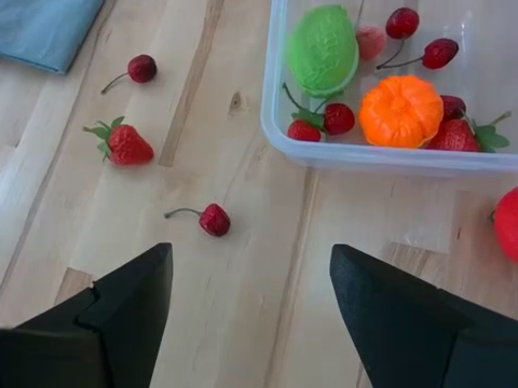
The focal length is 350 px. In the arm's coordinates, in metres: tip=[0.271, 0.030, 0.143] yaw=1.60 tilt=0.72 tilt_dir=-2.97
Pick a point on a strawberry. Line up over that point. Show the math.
Strawberry: pixel (124, 144)
Where the gripper would land: (261, 298)
Offset right in the picture ≈ -0.099 m
Offset up in the picture ≈ 0.111 m
Picture right, in the arm's axes = (cos(yaw), sin(yaw)) = (cos(1.60), sin(1.60)) = (-0.029, 1.000)
Picture up, in the arm's axes = (-sin(yaw), cos(yaw)) = (-1.000, -0.029)
Move = offset right · picture right + offset up · picture up = -0.099 · (-0.029, 1.000) + 0.111 · (-1.000, -0.029) = (-0.108, -0.102) m
Target = tip + move = (0.271, 0.030) + (-0.108, -0.102) = (0.163, -0.072) m
Distance to move = √((-0.108)² + (-0.102)²) = 0.149 m
Lined up before moving (within 0.02 m)? 0.149 ≥ 0.02, so no
